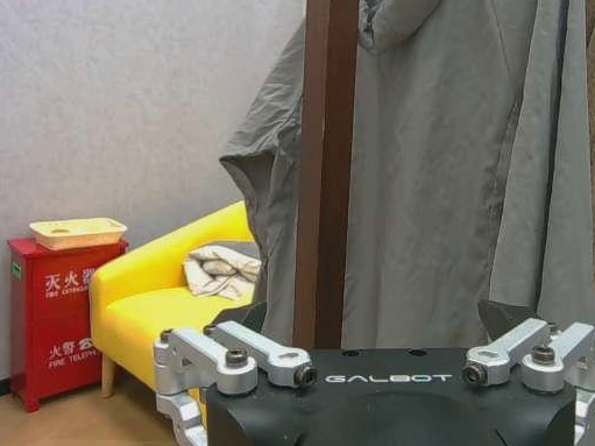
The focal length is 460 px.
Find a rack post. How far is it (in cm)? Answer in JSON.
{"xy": [330, 129], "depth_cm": 43.5}
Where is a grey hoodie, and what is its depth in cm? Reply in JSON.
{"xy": [465, 153], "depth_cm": 43.4}
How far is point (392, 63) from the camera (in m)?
0.482
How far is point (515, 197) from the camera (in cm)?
36.6
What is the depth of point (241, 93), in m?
2.380
